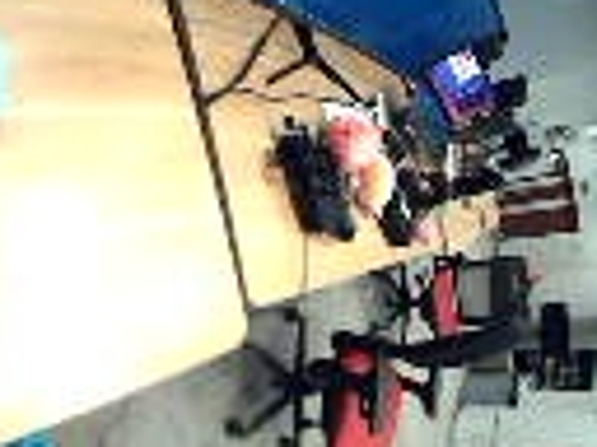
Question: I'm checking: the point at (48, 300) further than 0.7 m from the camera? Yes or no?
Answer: no

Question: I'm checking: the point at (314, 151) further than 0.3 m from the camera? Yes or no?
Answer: yes

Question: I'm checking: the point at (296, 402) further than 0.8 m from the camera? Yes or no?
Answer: yes

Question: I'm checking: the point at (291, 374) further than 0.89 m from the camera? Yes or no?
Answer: yes

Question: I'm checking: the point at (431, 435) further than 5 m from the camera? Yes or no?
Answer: no

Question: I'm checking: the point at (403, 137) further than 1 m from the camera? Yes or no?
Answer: yes

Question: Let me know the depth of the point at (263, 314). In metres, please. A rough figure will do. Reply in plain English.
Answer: The distance from the camera to the point at (263, 314) is 1.5 m.

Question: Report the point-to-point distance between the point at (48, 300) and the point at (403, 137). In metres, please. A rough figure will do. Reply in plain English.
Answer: distance from the point at (48, 300) to the point at (403, 137) is roughly 1.2 m

